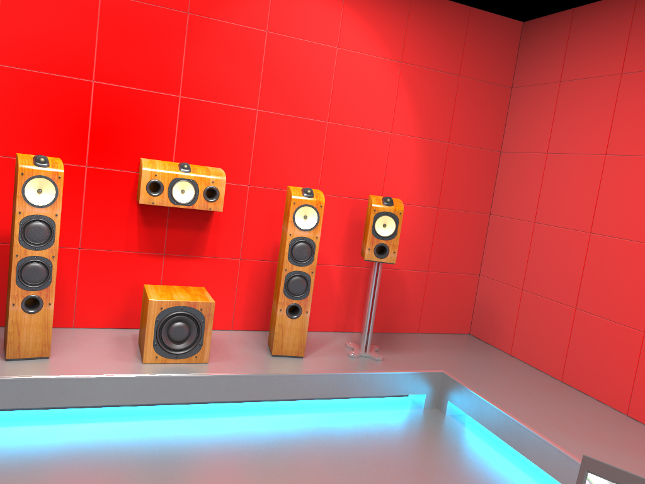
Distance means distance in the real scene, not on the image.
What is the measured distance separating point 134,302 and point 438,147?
244cm

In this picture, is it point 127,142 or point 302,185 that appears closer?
point 127,142

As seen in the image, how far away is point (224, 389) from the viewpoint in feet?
10.0

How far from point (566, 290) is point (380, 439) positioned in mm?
1645

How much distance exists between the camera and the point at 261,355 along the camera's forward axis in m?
3.43

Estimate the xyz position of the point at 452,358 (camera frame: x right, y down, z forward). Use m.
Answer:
(0.90, 0.81, 3.88)

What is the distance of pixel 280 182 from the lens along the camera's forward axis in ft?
12.5

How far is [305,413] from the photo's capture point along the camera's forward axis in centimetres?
328

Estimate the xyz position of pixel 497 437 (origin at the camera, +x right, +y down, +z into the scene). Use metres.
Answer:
(1.03, 1.16, 3.30)

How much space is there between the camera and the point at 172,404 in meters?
3.16

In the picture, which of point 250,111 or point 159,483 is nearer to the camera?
point 159,483

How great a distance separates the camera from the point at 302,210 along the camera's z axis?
132 inches

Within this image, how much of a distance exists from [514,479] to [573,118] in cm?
236

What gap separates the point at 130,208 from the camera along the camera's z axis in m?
3.47

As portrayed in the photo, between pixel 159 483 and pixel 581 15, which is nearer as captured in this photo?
pixel 159 483

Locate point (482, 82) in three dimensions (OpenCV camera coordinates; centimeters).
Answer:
(122, -122, 426)

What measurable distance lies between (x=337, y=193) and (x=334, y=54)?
95cm

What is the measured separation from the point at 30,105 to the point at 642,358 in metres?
3.77

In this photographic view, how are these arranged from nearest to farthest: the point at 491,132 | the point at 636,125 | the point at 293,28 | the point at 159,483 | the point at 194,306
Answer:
the point at 159,483, the point at 194,306, the point at 636,125, the point at 293,28, the point at 491,132

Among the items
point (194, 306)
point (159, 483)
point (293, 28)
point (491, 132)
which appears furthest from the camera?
point (491, 132)

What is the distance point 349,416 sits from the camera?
10.9ft

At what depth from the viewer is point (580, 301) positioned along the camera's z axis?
11.8 feet

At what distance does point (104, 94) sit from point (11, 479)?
2.11m
